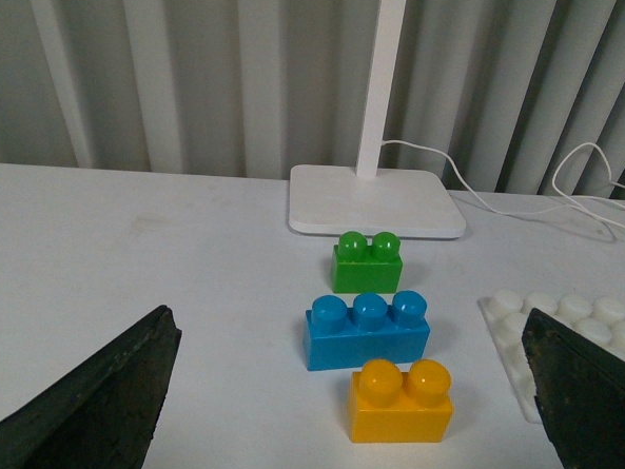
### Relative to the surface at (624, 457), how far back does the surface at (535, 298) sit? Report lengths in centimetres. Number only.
32.6

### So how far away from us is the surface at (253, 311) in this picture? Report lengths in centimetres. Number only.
39.4

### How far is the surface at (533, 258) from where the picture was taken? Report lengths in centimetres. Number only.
50.1

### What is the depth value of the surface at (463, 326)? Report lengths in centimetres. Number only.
39.4

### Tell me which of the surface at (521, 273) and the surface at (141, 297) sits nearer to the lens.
surface at (141, 297)

